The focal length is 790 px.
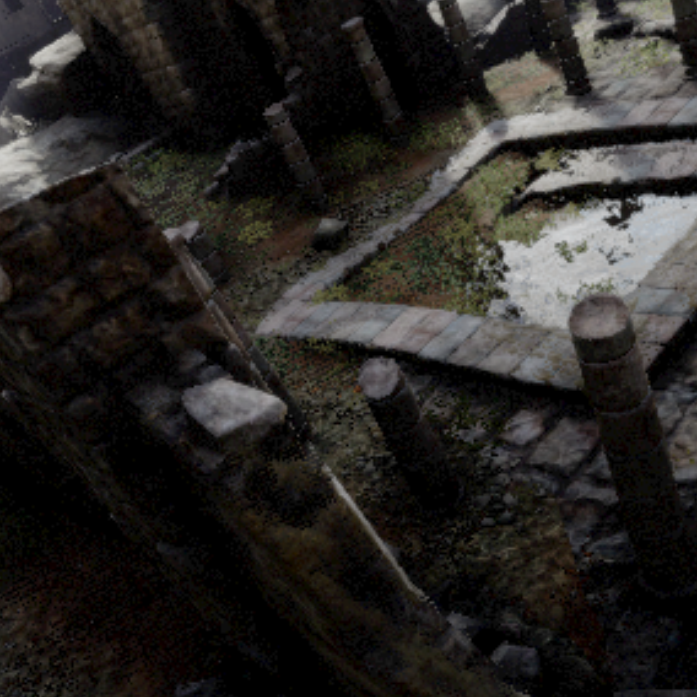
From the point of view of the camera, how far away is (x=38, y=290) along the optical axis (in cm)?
541

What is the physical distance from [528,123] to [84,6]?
16705 millimetres

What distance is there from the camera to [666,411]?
391 inches

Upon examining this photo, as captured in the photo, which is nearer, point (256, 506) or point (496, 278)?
point (256, 506)

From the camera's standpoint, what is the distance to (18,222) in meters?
5.30

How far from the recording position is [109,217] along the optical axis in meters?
5.66

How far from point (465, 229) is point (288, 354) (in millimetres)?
5044

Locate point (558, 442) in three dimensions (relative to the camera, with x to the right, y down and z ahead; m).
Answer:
(2.87, 1.30, 10.34)

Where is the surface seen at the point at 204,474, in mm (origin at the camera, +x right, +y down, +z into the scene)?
(-947, 879, 5362)

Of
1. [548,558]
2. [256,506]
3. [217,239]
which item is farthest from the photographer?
[217,239]

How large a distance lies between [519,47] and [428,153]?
965 centimetres

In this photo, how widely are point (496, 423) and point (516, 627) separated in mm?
4070

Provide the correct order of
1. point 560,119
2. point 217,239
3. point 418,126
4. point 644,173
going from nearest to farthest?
point 644,173 < point 560,119 < point 217,239 < point 418,126

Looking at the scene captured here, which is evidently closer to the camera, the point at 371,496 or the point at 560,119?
the point at 371,496

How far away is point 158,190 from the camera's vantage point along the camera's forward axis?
24.6 m

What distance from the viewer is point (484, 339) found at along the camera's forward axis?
41.6 feet

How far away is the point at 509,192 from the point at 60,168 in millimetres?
18282

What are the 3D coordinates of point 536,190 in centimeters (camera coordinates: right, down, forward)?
(446, -360, 1857)

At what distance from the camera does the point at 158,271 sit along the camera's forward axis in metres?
5.91

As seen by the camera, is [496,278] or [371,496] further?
[496,278]

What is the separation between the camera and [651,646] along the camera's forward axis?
23.4 ft

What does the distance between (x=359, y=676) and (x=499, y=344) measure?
7.40 meters

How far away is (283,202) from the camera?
22049 millimetres
